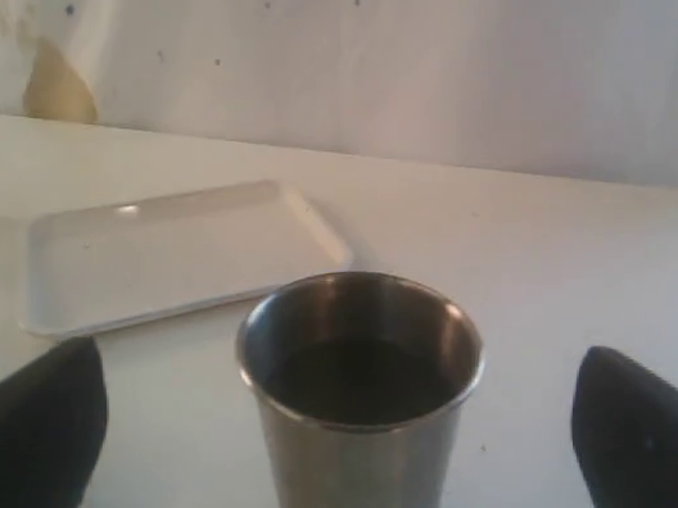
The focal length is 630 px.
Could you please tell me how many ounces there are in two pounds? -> There are 32 ounces in two pounds.
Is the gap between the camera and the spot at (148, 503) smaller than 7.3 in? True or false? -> False
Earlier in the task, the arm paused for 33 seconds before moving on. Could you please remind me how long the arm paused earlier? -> The arm paused for 33 seconds.
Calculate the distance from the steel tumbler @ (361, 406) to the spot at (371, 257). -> 11.0 in
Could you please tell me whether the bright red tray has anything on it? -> The tray is actually white rather than red, and it looks empty.
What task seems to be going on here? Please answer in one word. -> Grasping
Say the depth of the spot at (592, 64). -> 23.0 in
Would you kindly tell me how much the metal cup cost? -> Sorry, I can't tell the cup's price from a photo.
